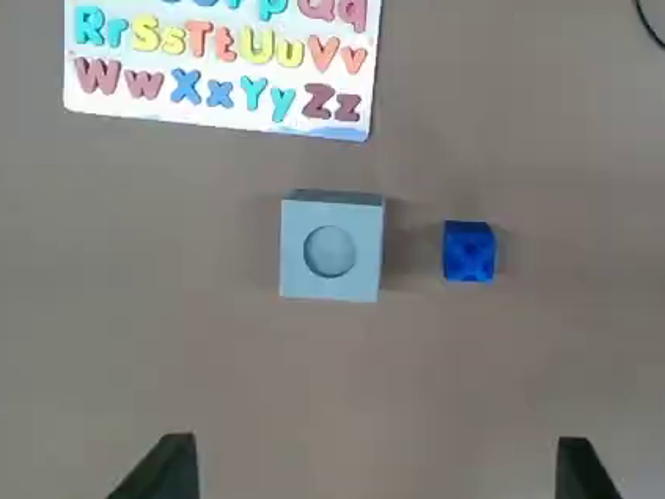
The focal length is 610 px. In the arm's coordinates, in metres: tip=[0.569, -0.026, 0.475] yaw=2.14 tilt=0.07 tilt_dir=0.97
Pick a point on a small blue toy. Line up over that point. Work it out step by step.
Small blue toy: pixel (470, 243)
Where the gripper would land: (400, 209)
Offset right in the picture ≈ 0.065 m
Offset up in the picture ≈ -0.023 m
Picture right, in the arm's axes = (cos(yaw), sin(yaw)) = (cos(2.14), sin(2.14)) = (-0.539, 0.842)
Picture up, in the arm's axes = (-sin(yaw), cos(yaw)) = (-0.842, -0.539)
Move = offset right × picture right + offset up × picture up = 0.065 × (-0.539, 0.842) + (-0.023) × (-0.842, -0.539) = (-0.016, 0.067) m
Goal = tip + move = (0.569, -0.026) + (-0.016, 0.067) = (0.553, 0.041) m
Distance to move = √((-0.016)² + 0.067²) = 0.069 m
Lined up before the move (within 0.02 m)? 0.069 ≥ 0.02, so no
